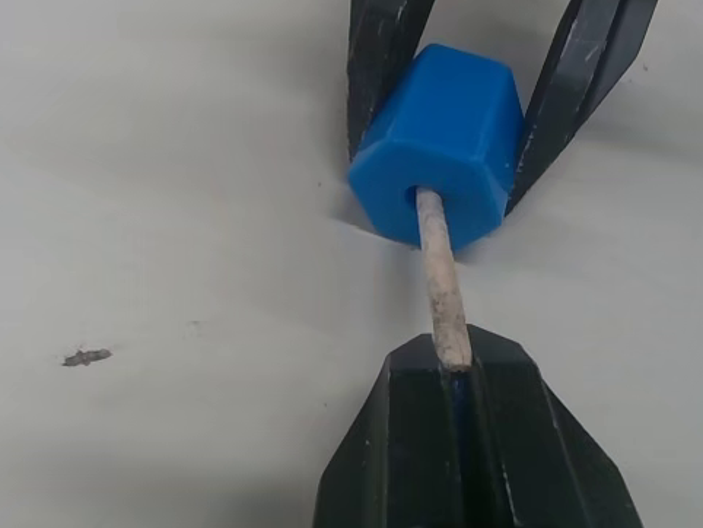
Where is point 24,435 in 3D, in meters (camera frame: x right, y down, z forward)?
(-0.053, 0.028, 0.096)

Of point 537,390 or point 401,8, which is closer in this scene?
point 537,390

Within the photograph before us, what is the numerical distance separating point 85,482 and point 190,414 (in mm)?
19

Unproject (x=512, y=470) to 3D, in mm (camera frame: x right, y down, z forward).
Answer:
(17, 22, 58)

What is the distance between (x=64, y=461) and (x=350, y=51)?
0.095m

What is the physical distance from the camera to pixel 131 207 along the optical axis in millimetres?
125

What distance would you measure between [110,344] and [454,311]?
2.47 inches

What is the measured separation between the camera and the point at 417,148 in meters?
0.107

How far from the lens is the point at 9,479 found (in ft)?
0.301

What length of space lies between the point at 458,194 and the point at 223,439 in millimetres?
62

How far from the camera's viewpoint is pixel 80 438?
9.7 cm

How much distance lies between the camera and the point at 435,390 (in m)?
0.071

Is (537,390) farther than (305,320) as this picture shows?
No

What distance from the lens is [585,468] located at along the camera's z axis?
61 mm

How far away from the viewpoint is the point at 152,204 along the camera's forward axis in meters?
0.125

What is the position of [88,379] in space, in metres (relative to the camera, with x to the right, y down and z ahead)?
(-0.046, 0.020, 0.103)

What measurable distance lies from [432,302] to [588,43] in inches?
2.58

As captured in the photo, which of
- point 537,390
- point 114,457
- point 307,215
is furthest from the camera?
point 307,215

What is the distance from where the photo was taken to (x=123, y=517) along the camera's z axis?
0.294 feet

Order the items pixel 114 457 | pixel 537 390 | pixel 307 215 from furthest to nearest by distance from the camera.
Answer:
pixel 307 215 → pixel 114 457 → pixel 537 390

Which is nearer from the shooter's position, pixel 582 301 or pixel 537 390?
pixel 537 390

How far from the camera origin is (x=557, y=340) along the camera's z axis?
11.4cm

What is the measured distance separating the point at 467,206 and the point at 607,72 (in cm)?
4.1
